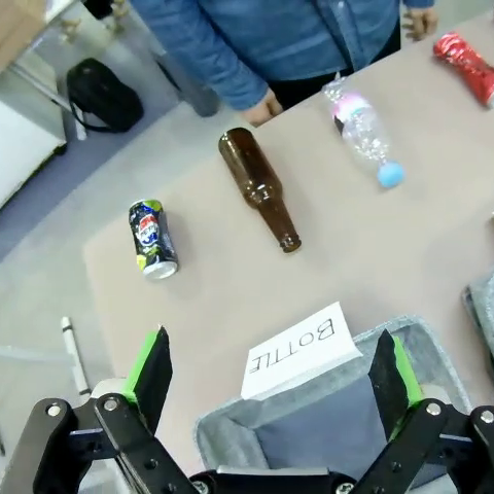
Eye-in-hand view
[request] Two claims: the shiny red can @ (470,69) is to the left of the dark can @ (152,240), or the shiny red can @ (470,69) is to the right of the dark can @ (152,240), from the camera's view. Which direction appears in the true claim: left or right? Format: JSON
[reply] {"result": "right"}
[request] If this photo were printed as a transparency, would the dark can @ (152,240) appear on the left or right when viewed face-up? Format: JSON
[reply] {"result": "left"}
